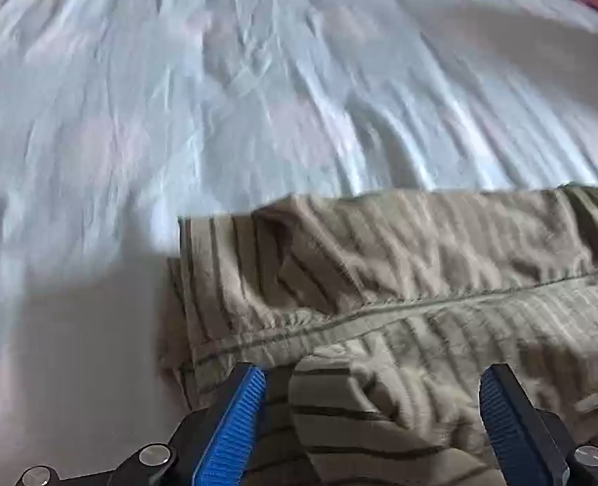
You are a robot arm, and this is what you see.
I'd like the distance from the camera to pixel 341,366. ~14.9 cm
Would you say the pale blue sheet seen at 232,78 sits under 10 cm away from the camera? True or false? False
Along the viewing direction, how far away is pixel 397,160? ~31.1 cm
